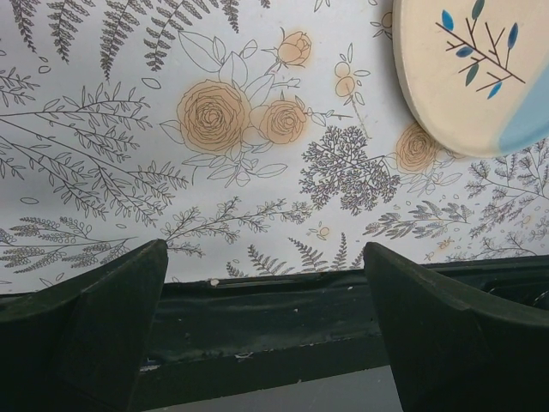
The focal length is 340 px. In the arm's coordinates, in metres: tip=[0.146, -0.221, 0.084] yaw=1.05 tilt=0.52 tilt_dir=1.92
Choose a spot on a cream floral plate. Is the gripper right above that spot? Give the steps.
Cream floral plate: at (472, 57)
Spot straight below the gripper: (226, 188)
Error right in the image ~ 0.155 m
Error up in the image ~ 0.072 m
Image right, in the arm's axes = (cos(yaw), sin(yaw)) = (cos(1.05), sin(1.05)) = (0.498, 0.867)
Image up, in the arm's axes = (-sin(yaw), cos(yaw)) = (-0.867, 0.498)
Move = error right * image right + error up * image up = 0.155 * (0.498, 0.867) + 0.072 * (-0.867, 0.498) = (0.015, 0.170) m
Target = tip + move = (0.146, -0.221) + (0.015, 0.170) = (0.161, -0.051) m
Length of the move = sqrt(0.015**2 + 0.170**2) = 0.171 m
Lined up (within 0.02 m)? 0.171 >= 0.02, so no
